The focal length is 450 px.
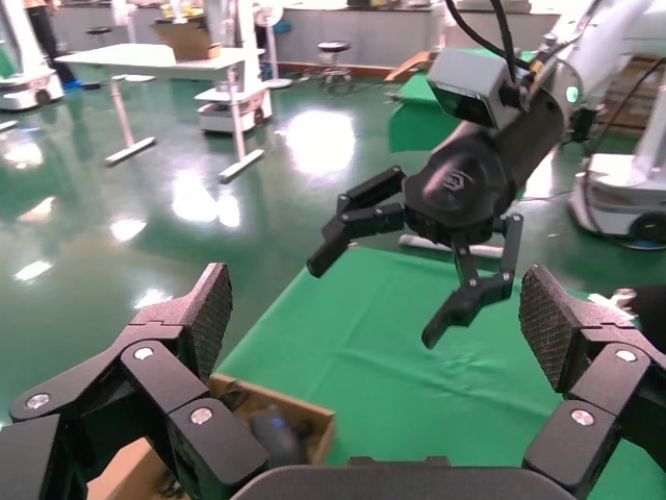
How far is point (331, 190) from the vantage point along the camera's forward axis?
119.78 inches

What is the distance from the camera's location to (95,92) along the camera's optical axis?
5.383 metres

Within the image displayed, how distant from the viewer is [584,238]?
236.0 cm

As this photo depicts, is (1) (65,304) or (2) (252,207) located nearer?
(1) (65,304)

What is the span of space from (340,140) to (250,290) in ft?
6.798

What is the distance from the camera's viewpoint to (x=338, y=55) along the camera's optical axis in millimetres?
5835

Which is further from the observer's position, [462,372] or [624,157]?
[624,157]

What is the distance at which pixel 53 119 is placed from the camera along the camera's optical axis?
4561 mm

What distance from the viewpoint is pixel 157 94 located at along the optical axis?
17.097ft

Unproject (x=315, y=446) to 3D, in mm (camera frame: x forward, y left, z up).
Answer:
(561, 21, -245)

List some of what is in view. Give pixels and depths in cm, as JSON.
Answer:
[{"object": "mouse", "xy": [272, 431], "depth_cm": 51.2}]

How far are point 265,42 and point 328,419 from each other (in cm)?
572.6

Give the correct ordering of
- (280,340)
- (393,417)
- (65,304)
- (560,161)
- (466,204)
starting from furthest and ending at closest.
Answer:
(560,161), (65,304), (280,340), (393,417), (466,204)

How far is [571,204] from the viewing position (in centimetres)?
254.9

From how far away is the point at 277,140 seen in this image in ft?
12.736

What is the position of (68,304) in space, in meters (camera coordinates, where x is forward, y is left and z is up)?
(2.107, 1.216, -0.252)

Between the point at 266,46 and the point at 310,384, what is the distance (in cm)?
559.2

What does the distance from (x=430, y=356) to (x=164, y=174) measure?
121.07 inches
